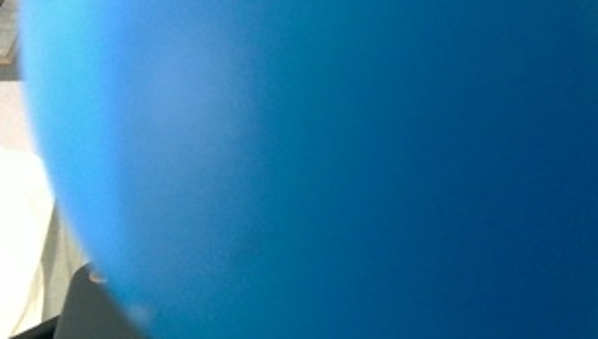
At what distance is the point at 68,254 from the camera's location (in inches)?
15.52

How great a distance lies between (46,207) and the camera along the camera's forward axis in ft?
1.294

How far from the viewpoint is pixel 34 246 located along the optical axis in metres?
0.372

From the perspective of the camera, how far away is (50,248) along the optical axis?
0.383m

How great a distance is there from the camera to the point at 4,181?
38.8 cm

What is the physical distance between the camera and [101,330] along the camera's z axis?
0.234 feet

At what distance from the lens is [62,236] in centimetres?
39.8
